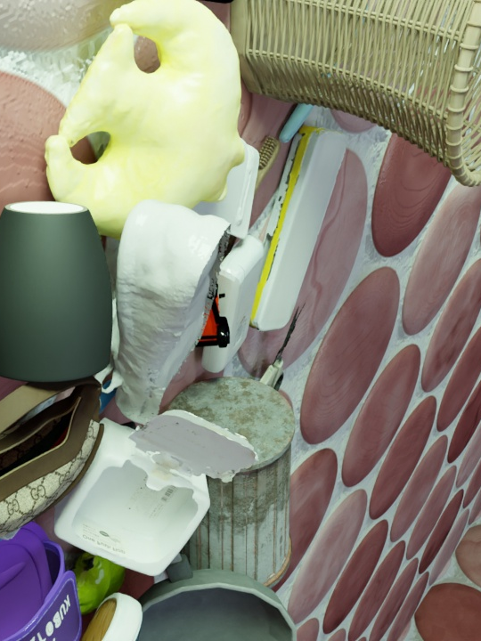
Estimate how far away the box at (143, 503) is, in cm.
64.9
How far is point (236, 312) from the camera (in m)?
0.745
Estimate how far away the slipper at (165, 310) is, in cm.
60.2
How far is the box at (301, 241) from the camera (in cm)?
81.5
